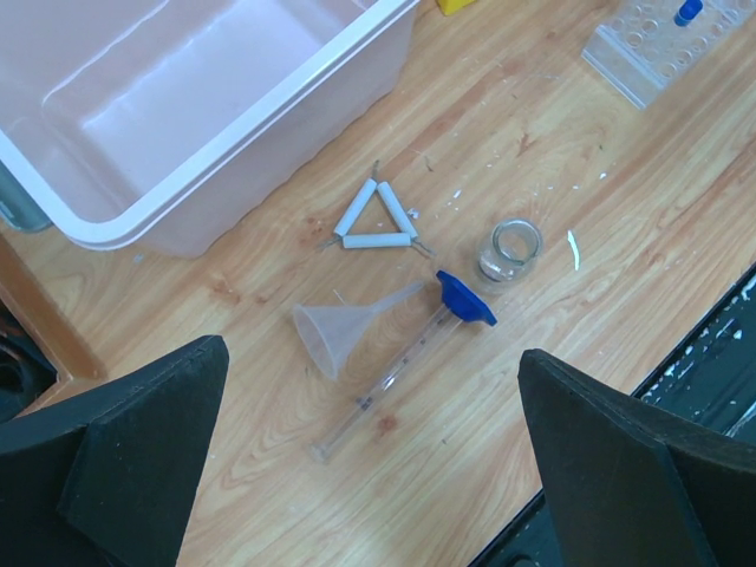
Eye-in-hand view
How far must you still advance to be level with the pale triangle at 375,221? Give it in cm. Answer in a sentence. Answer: The pale triangle at 375,221 is 23.6 cm ahead.
